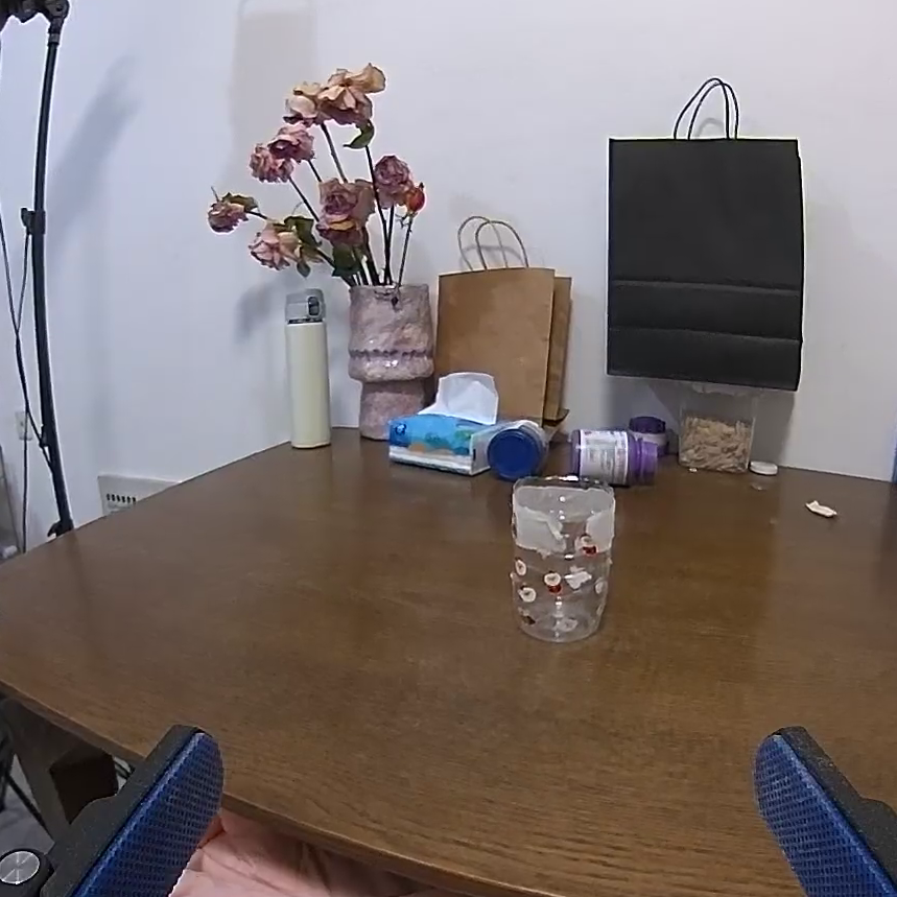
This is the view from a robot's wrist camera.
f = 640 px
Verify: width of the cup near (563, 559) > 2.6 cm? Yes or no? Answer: Yes
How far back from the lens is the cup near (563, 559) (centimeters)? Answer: 38 cm
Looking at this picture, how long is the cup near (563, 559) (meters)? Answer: 0.10 m
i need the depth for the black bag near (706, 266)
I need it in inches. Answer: 28 in
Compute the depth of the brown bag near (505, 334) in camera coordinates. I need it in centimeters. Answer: 88 cm
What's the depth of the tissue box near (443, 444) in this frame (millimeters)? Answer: 782 mm
